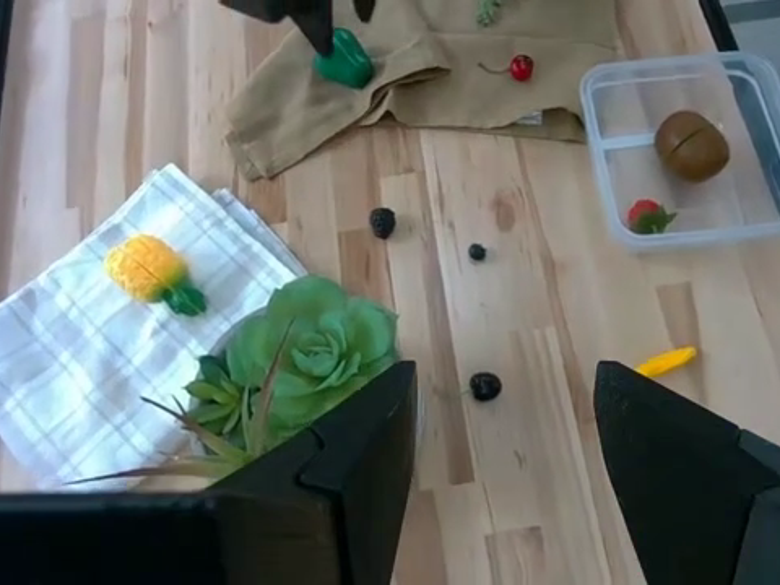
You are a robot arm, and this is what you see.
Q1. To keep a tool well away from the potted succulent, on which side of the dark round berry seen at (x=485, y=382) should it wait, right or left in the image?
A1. right

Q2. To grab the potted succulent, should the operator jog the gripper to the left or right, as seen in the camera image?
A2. left

